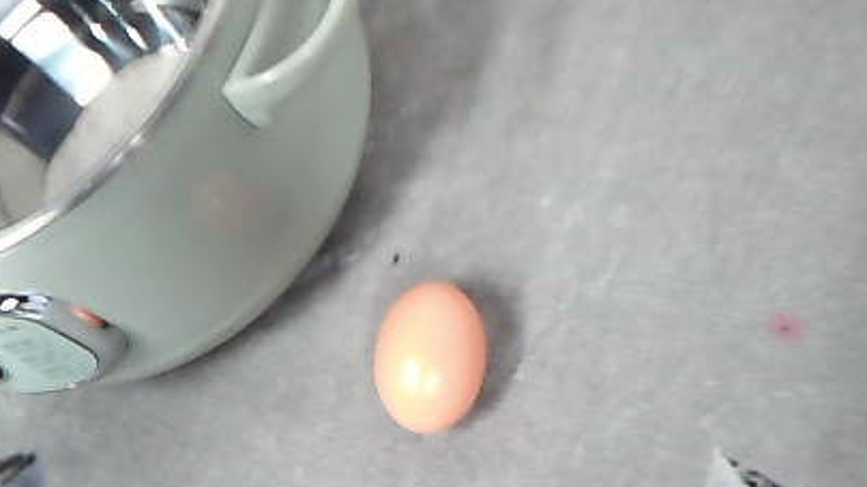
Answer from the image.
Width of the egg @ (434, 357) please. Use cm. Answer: It measures about 4.4 centimeters.
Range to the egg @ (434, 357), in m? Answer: Close to 0.357 meters.
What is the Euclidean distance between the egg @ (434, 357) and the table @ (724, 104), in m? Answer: Straight line: 0.160 meters.
